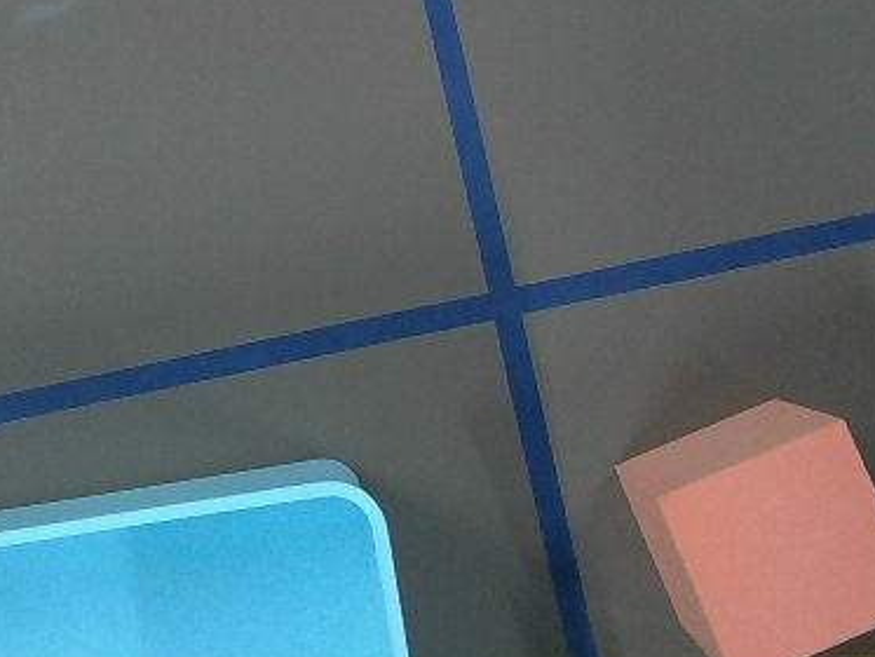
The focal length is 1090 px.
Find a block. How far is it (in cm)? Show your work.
Position in the image: (777, 554)
Edge pixels: (722, 423), (819, 652)
Apparent span = sqrt((819 - 722)^2 + (652 - 423)^2) = 249 px
True span ≈ 7.8 cm
Distance from the camera = focal length * true span / apparent span = 1090 * 7.8 / 249 = 34.1 cm
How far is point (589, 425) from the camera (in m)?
0.395
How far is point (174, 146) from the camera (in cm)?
40.7
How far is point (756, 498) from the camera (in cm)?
33.5
